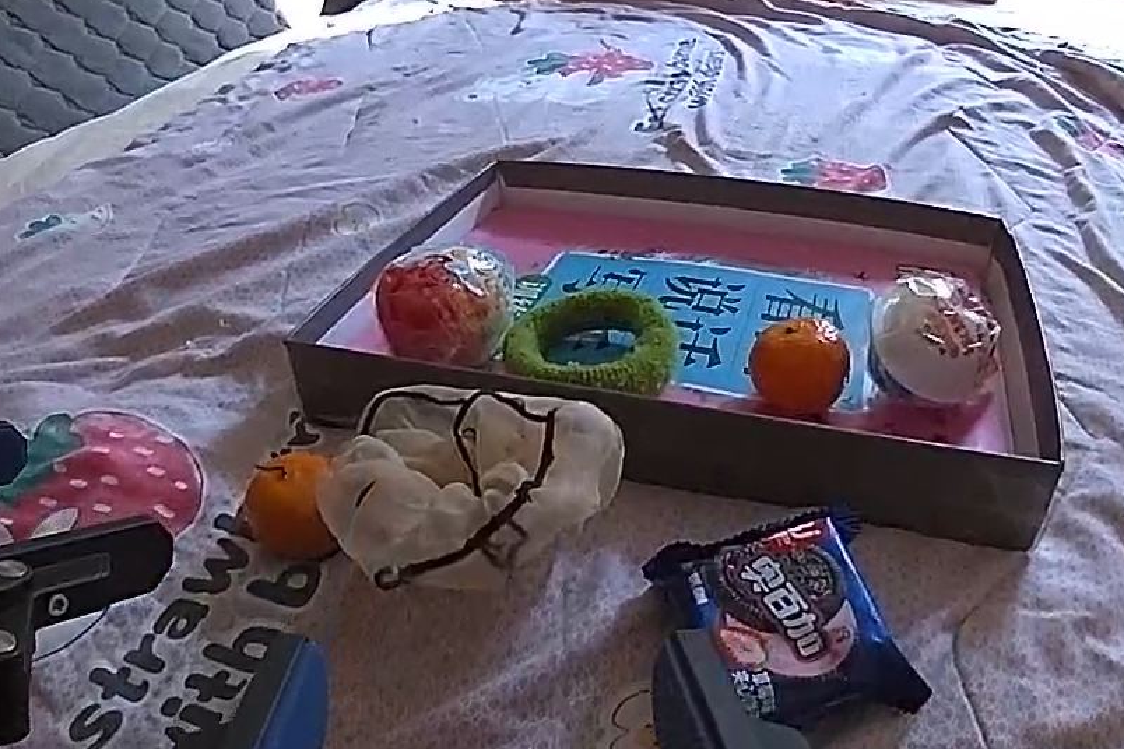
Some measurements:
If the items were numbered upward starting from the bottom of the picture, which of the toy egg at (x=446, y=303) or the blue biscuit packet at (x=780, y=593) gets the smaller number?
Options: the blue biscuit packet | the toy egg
the blue biscuit packet
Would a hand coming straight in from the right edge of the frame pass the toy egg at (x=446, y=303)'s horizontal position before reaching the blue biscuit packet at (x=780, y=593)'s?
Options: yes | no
no
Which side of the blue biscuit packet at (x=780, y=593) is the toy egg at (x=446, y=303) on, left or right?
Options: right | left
left
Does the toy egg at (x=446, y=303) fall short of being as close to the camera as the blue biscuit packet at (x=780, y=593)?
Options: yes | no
yes
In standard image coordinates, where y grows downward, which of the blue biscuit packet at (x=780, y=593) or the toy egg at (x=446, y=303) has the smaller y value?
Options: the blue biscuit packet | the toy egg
the toy egg
